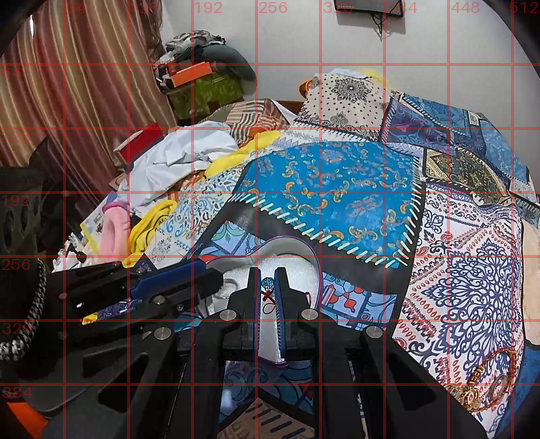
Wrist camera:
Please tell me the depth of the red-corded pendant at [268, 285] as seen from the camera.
Around 155 millimeters.

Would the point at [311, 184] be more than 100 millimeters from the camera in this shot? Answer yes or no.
yes

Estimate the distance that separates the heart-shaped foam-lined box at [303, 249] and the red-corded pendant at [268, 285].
~40 millimeters

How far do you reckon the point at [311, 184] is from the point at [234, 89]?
roughly 1561 millimeters

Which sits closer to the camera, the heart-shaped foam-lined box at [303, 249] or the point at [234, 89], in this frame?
The heart-shaped foam-lined box at [303, 249] is nearer.

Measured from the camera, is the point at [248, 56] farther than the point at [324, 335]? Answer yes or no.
yes

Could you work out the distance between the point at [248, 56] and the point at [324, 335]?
~1758 millimeters

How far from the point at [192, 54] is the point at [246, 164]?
Around 1397 millimeters, point to point.

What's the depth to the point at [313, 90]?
Close to 477 millimeters.

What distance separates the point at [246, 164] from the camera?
Somewhere near 276 millimeters.

